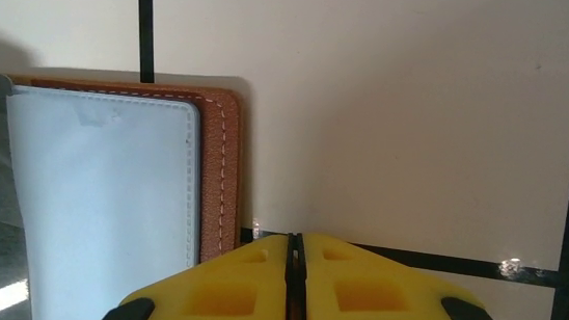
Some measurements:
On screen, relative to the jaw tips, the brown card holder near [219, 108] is higher.
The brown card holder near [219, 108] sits 3.8 cm from the gripper's fingertips.
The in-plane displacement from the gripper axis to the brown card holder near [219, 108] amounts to 1.8 cm to the left and 2.9 cm up.
